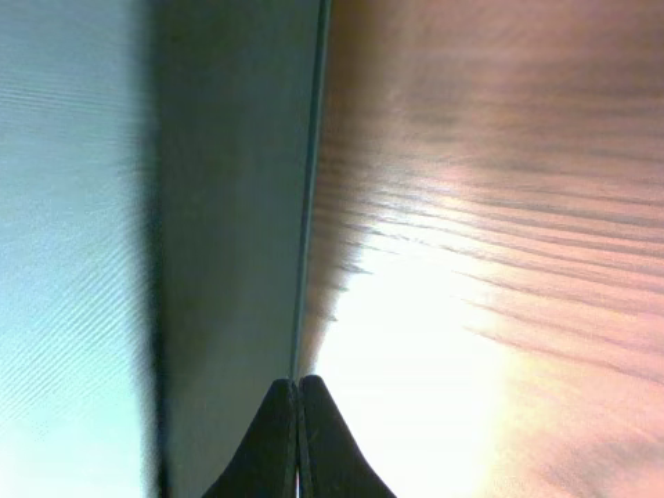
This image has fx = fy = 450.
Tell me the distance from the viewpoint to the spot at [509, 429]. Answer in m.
~0.168 metres.
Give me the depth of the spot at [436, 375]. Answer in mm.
~168 millimetres.
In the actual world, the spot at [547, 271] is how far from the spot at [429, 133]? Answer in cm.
~5.6 centimetres.
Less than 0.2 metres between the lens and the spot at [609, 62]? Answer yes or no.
Yes.
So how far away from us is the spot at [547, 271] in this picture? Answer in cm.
~14.4 centimetres.
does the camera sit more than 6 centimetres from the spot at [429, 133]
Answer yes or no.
Yes.
